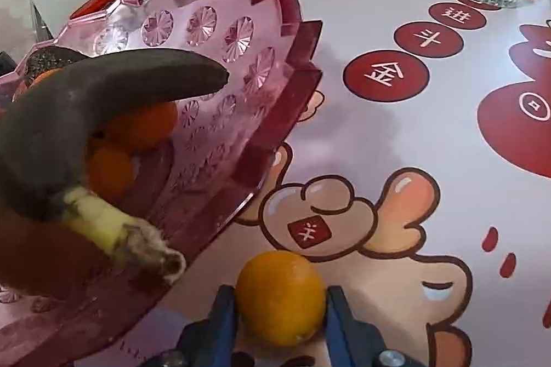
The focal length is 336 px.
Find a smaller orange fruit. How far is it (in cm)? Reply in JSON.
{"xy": [280, 297], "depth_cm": 10.6}
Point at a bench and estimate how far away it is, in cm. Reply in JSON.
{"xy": [388, 160], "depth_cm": 16.2}
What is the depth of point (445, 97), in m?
0.181
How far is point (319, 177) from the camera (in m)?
0.164
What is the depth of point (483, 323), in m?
0.111
